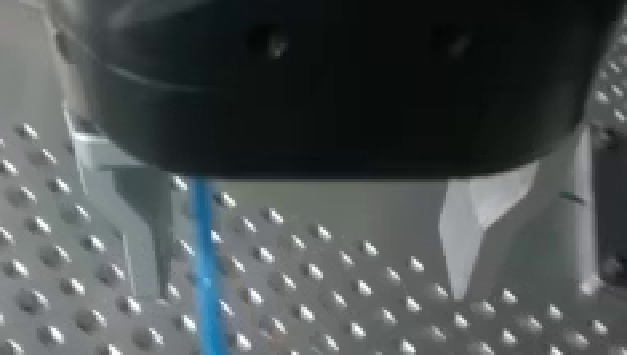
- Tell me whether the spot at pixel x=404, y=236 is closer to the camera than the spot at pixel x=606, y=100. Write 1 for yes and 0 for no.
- 1
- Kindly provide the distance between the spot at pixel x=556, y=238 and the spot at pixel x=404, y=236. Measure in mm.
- The actual distance between the spot at pixel x=556, y=238 and the spot at pixel x=404, y=236 is close to 74 millimeters.
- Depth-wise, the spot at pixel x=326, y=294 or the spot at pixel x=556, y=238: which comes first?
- Between the spot at pixel x=326, y=294 and the spot at pixel x=556, y=238, the one more in the foreground is the spot at pixel x=326, y=294.
